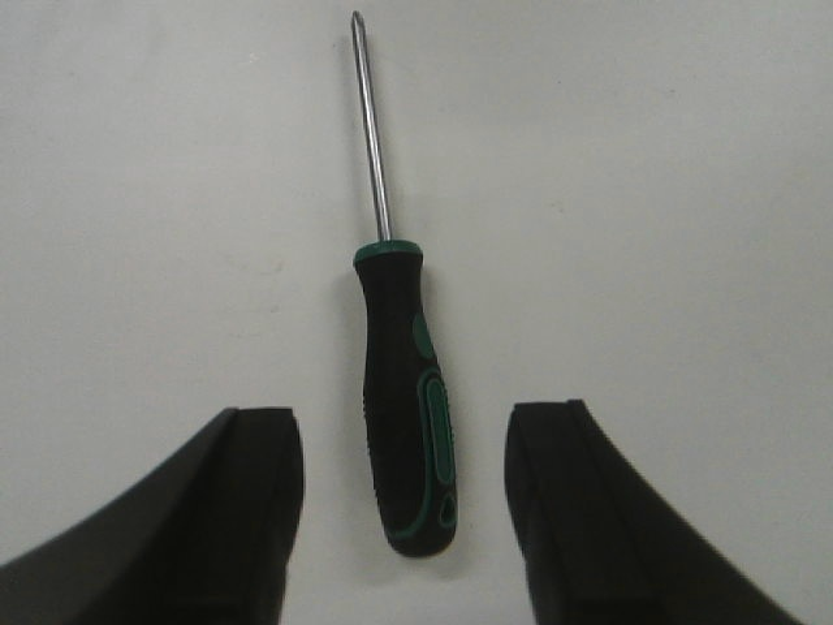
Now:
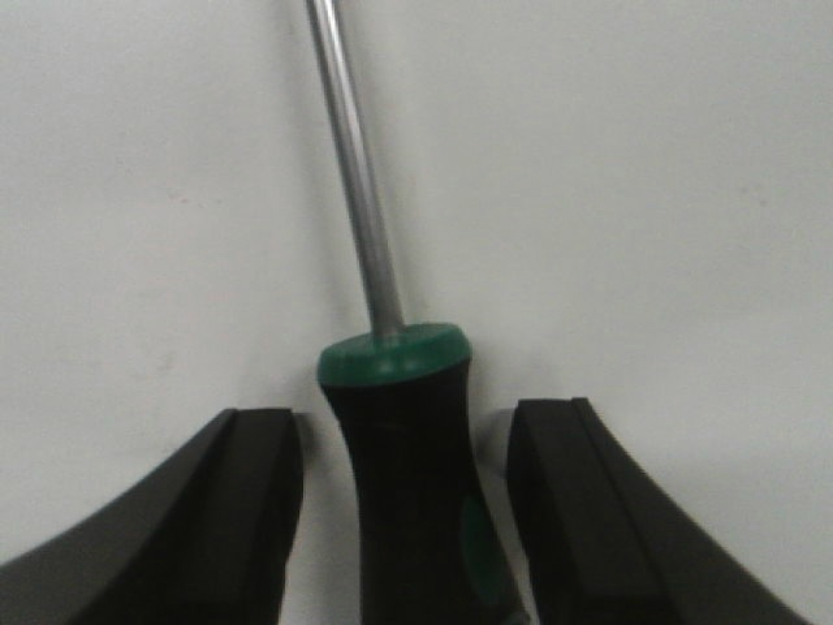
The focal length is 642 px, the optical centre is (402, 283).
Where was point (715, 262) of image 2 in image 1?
[555, 238]
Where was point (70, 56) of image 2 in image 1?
[257, 127]
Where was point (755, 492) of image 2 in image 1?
[578, 356]
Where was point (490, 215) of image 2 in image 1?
[447, 209]
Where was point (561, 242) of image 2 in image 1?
[481, 224]
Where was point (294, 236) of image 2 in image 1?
[352, 213]
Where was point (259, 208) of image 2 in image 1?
[337, 199]
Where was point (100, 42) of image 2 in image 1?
[272, 122]
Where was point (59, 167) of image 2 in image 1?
[243, 175]
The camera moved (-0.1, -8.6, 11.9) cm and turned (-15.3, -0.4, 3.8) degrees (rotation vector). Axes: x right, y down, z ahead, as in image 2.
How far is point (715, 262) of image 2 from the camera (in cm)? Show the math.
In image 1: (555, 238)
Lens distortion: small
Without the rotation = (555, 238) rotated by (15.3, 0.4, -3.8) degrees = (560, 47)
Shift in y = 47 - 262 = -215 px
Pixels from centre = 47 - 283 = -236 px
Depth = (focal length * move down - pixels from centre * move ahead) / shift = (642 * (-8.6) - (-236) * 11.9) / (-215) = (-5521.2 - (-2808.4)) / (-215) = -2712.8 / (-215) = 12.6 cm
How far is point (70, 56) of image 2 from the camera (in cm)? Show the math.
In image 1: (257, 127)
Lens distortion: small
Without the rotation = (257, 127) rotated by (15.3, 0.4, -3.8) degrees = (229, -60)
Shift in x = 229 - 70 = 159 px
Pixels from centre = 229 - 402 = -173 px
Depth = (focal length * move right - pixels from centre * move ahead) / shift = (642 * (-0.1) - (-173) * 11.9) / 159 = (-64.2 - (-2058.7)) / 159 = 1994.5 / 159 = 12.5 cm
